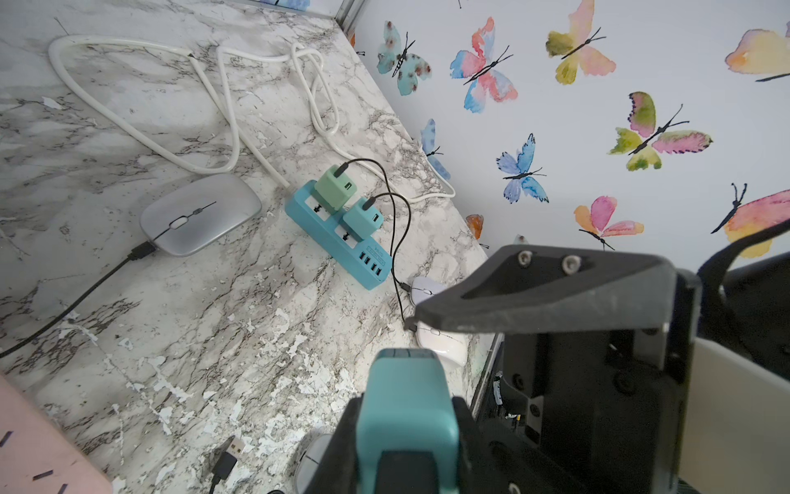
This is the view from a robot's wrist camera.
Q: How wide does the hand have to open to take the small teal plastic charger block at (363,222)?
A: 0.044m.
Q: Does the silver oval wireless mouse at (212,204) measure less than 0.032m from side to side? (yes/no)
A: No.
Q: Range to the teal power strip?
A: 0.379m.
Q: Estimate how far from the lens the silver oval wireless mouse at (212,204) is.
A: 0.284m.
